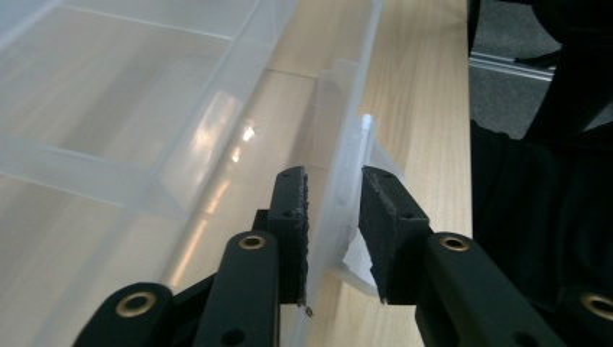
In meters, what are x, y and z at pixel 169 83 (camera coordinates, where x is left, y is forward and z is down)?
(0.124, 0.283, -0.082)

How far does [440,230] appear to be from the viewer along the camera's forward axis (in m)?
0.22

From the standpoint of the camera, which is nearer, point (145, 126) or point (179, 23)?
point (145, 126)

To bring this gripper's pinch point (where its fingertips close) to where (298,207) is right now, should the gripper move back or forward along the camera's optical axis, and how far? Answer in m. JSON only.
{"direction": "back", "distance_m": 0.033}

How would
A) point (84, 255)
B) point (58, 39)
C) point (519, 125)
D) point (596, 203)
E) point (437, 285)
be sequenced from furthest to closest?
point (519, 125)
point (58, 39)
point (596, 203)
point (84, 255)
point (437, 285)

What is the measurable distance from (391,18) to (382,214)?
323 mm

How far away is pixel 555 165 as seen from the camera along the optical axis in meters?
0.32

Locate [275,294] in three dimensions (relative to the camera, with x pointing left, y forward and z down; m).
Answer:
(0.006, 0.057, 0.022)

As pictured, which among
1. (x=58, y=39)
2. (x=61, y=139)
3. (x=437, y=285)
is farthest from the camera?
(x=58, y=39)

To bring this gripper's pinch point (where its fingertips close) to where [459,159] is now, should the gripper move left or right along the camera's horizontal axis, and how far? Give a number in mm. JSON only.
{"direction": "right", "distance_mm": 112}

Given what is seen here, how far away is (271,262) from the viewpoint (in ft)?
0.21

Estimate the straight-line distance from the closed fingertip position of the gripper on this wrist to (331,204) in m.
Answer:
0.02

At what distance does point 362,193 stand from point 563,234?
276mm

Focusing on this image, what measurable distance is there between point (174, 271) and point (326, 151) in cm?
13.5

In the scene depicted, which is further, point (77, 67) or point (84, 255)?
point (77, 67)

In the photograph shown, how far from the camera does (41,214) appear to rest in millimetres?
217

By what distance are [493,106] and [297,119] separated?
1.16 meters

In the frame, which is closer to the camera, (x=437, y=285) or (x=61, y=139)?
(x=437, y=285)

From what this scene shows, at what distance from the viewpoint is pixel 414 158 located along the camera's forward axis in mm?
249

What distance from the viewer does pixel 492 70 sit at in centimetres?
125.8

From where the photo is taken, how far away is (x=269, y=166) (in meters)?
0.24

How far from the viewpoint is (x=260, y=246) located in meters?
0.07

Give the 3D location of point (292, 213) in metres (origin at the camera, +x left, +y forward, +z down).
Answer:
(0.003, 0.078, 0.010)

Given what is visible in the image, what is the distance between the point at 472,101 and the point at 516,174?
0.98 meters

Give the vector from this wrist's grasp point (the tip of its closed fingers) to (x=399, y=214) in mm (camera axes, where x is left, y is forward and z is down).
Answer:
(-13, -38, 2)

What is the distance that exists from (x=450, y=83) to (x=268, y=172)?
19.2 cm

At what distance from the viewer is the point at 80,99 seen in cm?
27.2
